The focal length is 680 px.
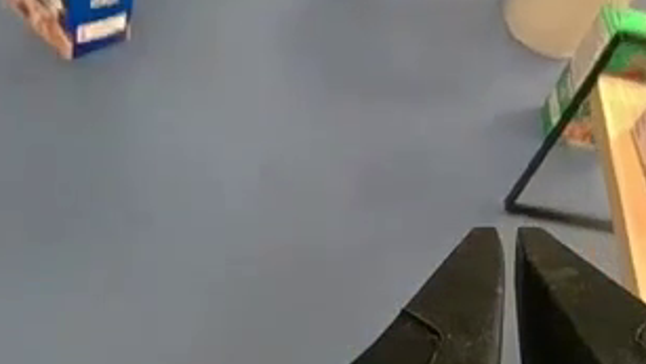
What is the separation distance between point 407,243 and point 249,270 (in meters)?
0.106

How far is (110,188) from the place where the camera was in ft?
1.528

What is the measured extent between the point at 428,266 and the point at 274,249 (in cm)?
10.2

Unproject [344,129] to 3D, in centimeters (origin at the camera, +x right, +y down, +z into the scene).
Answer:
(1.8, -4.0, 52.4)

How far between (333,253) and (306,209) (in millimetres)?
38

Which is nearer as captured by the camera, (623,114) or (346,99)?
(623,114)

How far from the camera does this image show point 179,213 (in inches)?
18.20

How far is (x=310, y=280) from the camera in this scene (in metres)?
0.448

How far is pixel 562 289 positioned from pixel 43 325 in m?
0.380

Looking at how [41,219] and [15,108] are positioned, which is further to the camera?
[15,108]

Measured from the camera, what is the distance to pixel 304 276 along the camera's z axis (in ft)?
1.470

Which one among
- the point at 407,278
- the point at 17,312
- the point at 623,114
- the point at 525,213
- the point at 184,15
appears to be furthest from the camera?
the point at 184,15

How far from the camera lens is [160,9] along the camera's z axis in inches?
22.28

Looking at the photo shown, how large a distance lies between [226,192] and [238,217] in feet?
0.070

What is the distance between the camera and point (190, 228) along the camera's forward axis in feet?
1.501

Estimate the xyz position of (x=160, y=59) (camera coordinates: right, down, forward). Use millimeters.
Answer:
(-115, -90, 537)

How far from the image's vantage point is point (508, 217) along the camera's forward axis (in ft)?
1.639

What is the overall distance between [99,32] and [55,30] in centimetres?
2.7

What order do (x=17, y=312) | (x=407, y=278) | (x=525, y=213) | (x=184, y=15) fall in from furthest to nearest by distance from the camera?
1. (x=184, y=15)
2. (x=525, y=213)
3. (x=407, y=278)
4. (x=17, y=312)

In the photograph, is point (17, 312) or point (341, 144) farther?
point (341, 144)

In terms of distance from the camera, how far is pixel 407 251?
471mm

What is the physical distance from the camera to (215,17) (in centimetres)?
57.2

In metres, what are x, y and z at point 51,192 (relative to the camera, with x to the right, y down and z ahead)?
(-0.160, 0.006, 0.457)
